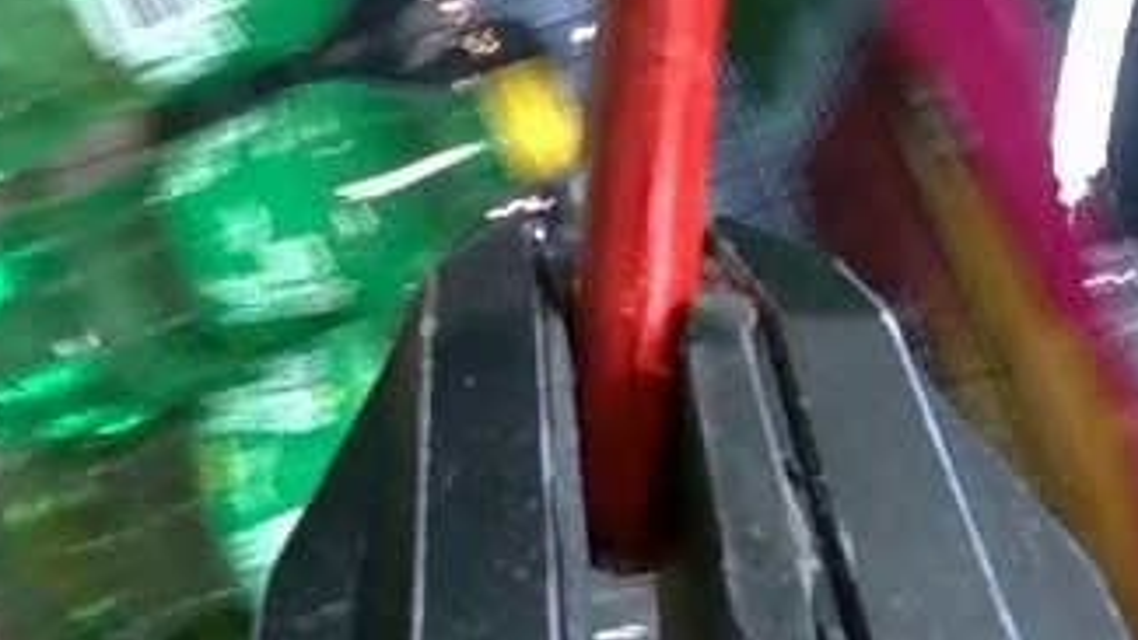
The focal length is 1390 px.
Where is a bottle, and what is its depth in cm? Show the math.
Pixel: (110, 306)
Opposite edges: (213, 128), (308, 338)
Apparent size = sqrt((308 - 213)**2 + (338 - 128)**2) = 230 px
True size ~ 5.5 cm
Distance from the camera = focal length * true size / apparent size = 1390 * 5.5 / 230 = 33.2 cm
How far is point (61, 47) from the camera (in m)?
0.31
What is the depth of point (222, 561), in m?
0.28
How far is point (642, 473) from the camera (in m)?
0.08
